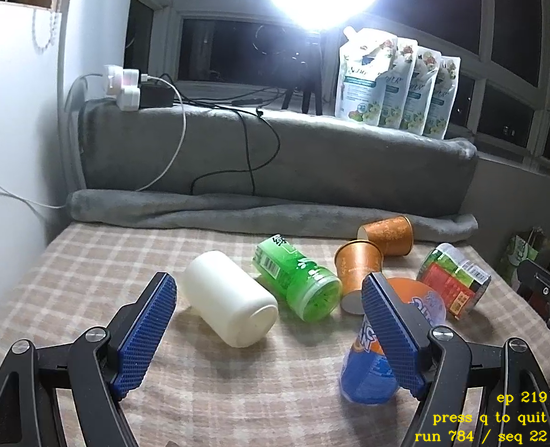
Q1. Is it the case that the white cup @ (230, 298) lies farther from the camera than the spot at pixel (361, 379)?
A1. yes

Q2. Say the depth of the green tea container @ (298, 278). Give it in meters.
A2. 0.322 metres

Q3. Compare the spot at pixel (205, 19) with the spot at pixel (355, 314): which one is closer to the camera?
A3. the spot at pixel (355, 314)

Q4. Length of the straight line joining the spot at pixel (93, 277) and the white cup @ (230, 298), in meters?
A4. 0.213 metres

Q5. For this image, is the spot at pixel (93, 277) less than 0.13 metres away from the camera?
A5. no

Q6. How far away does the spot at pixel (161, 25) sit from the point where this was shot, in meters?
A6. 0.874 metres

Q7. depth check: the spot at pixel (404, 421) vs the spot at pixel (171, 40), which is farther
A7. the spot at pixel (171, 40)

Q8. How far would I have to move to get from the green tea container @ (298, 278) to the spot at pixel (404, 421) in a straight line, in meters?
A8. 0.200 metres

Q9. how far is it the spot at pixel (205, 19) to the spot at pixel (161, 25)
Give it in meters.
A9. 0.191 metres

